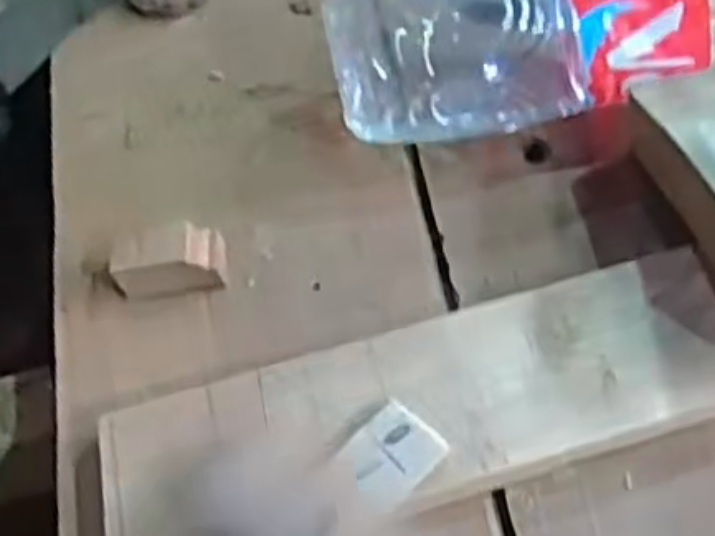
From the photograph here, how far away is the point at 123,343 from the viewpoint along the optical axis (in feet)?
1.633

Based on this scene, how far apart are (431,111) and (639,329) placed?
0.181 metres

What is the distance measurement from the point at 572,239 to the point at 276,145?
0.173 metres

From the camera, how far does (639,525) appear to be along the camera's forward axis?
400mm

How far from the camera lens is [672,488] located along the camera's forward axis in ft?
1.327

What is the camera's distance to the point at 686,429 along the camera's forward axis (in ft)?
1.352

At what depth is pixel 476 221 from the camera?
509 millimetres

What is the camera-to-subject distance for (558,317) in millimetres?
444

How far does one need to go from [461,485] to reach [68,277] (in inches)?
9.31

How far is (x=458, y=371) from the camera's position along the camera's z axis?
43.9cm

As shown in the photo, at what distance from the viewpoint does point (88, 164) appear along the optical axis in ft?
1.863

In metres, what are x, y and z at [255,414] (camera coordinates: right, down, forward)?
(-0.042, 0.066, 0.440)

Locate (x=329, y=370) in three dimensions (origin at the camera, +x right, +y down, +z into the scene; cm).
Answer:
(-1.0, 4.7, 44.7)

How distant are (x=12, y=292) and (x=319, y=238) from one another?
0.737ft

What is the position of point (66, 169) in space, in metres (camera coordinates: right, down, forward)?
(-0.150, -0.050, 0.567)

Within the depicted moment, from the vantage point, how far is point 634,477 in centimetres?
41.1
